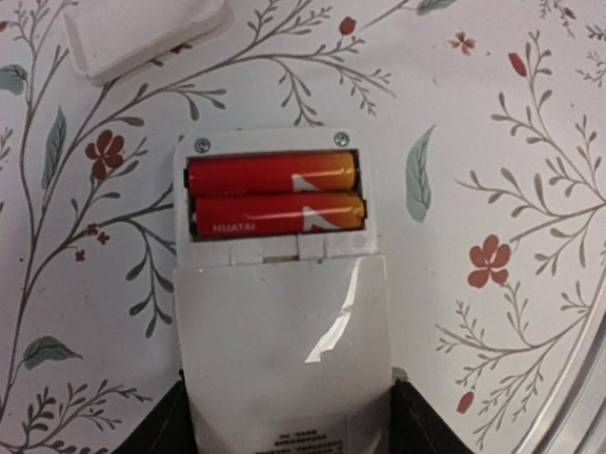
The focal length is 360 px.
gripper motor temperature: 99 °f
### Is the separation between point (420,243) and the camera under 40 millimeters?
no

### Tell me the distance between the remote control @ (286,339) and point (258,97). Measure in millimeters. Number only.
72

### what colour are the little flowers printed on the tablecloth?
the flowers are a dull red.

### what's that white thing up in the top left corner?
it looks like a small white plastic cover lying on the table.

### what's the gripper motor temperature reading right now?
99 °f

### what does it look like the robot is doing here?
it seems to be changing the batteries in a small white device.

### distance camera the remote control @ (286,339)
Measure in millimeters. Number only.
83

